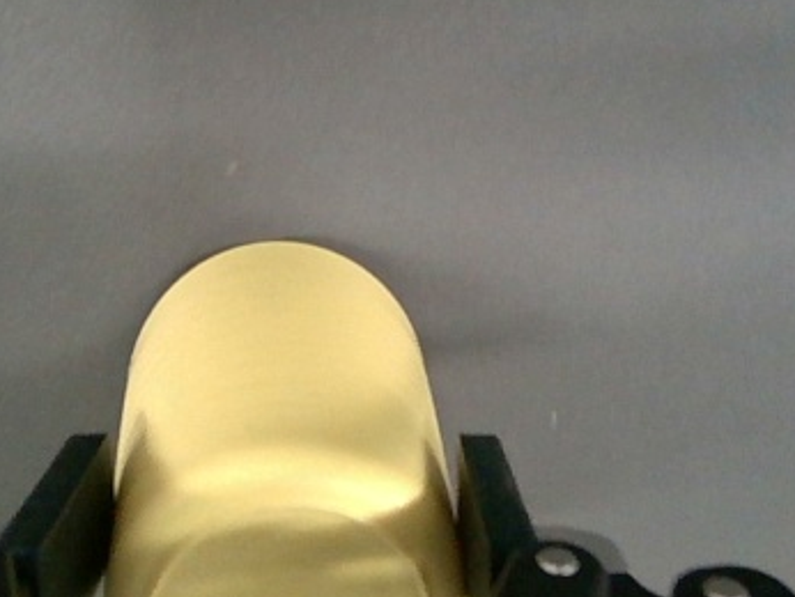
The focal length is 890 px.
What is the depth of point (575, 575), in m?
0.111
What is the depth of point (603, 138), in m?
0.222
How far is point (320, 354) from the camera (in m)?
0.165
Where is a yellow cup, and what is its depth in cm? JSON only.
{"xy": [283, 591], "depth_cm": 13.4}
